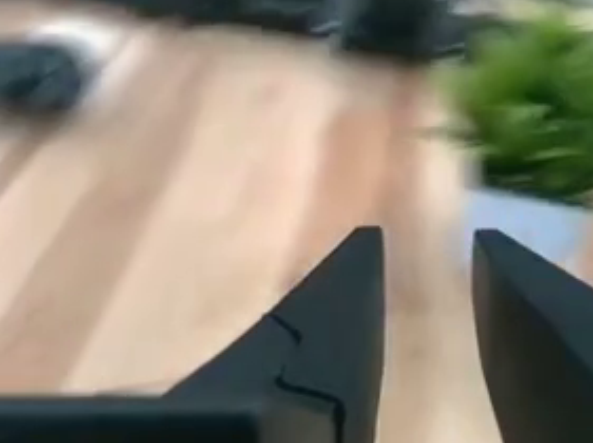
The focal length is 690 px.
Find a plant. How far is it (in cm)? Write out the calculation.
Pixel: (558, 100)
Endpoints: (540, 197), (570, 20)
Apparent span = sqrt((570 - 540)**2 + (197 - 20)**2) = 180 px
Actual span ~ 9.3 cm
Distance from the camera = focal length * actual span / apparent span = 690 * 9.3 / 180 = 35.7 cm
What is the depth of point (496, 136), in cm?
35.4
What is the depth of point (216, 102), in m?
0.535
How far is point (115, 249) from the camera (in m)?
0.393
